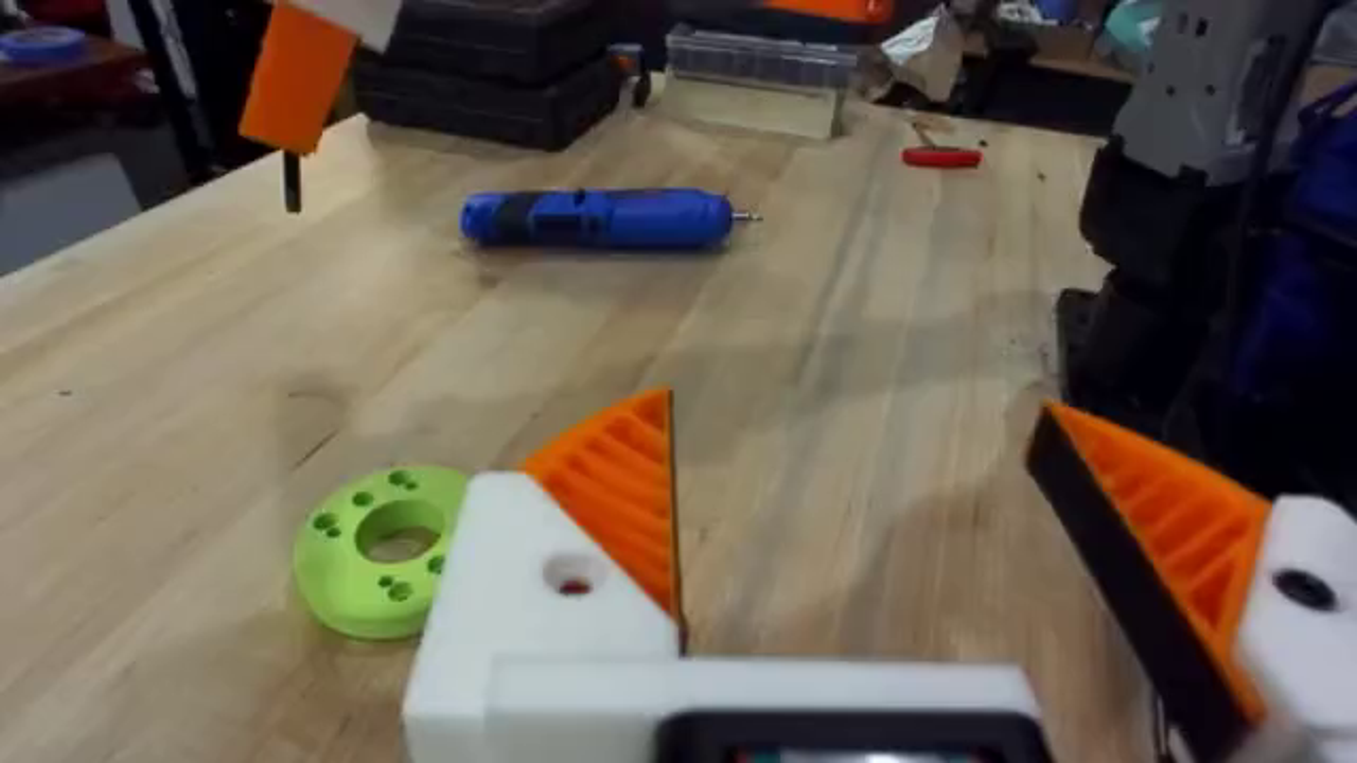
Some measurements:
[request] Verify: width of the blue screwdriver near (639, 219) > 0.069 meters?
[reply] no
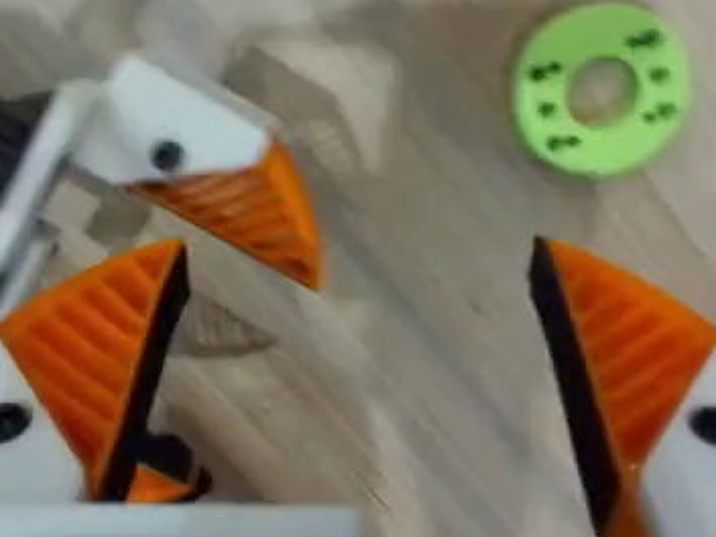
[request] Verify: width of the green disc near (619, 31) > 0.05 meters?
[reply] yes
